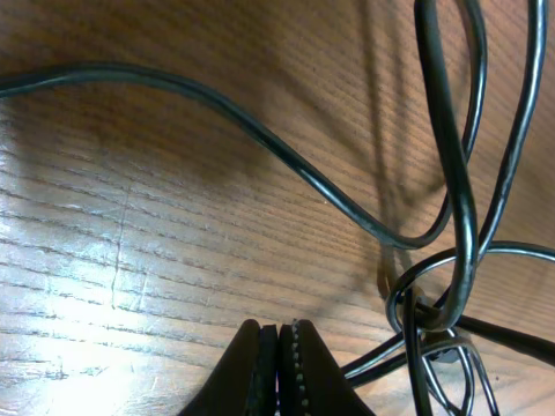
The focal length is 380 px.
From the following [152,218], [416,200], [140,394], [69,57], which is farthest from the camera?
[416,200]

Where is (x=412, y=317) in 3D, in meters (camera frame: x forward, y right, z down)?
(0.175, 0.063, 0.051)

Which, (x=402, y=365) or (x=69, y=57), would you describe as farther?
(x=402, y=365)

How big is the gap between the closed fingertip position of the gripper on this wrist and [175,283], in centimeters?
4.9

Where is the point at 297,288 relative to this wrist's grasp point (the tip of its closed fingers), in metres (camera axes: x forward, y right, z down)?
(0.059, 0.009, -0.001)

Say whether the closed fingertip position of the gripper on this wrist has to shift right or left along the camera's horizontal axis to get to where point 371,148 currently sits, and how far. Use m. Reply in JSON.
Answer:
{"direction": "right", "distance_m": 0.036}

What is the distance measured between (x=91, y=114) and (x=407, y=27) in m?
0.106

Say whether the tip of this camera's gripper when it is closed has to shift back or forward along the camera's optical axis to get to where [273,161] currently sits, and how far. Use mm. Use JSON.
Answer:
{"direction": "forward", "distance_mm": 32}

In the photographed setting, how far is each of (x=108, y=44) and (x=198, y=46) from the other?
0.023 meters

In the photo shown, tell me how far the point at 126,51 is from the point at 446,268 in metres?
0.172

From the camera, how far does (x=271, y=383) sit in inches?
2.96

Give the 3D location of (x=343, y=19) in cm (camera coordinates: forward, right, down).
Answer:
(11.9, 2.1, -6.0)

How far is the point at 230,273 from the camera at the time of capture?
0.452ft

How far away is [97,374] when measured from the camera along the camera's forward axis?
13.0 cm

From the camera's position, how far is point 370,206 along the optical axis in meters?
0.154

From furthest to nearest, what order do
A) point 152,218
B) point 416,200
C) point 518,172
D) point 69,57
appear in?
point 518,172 → point 416,200 → point 152,218 → point 69,57

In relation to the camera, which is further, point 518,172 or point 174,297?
point 518,172

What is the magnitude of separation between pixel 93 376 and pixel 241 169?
0.291 ft

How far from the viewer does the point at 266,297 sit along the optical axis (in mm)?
149

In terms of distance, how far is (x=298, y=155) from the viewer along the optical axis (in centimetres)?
12.8

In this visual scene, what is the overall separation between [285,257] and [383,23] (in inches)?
3.52

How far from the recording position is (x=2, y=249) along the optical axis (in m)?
0.103

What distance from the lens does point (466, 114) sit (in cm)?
15.8

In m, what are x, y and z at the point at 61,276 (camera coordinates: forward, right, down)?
(0.112, -0.065, 0.021)

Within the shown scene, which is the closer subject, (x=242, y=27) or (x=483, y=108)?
(x=242, y=27)

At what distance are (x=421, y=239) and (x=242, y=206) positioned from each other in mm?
89

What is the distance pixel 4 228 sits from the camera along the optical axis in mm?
101
